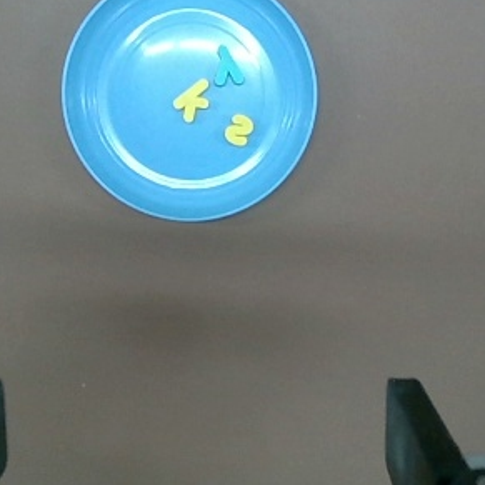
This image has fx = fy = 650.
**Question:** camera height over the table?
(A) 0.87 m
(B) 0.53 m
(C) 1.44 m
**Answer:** B

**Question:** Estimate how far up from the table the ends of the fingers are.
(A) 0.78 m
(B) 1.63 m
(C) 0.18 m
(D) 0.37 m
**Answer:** D

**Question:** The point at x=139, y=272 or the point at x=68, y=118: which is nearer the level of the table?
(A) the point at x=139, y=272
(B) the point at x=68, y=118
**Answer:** A

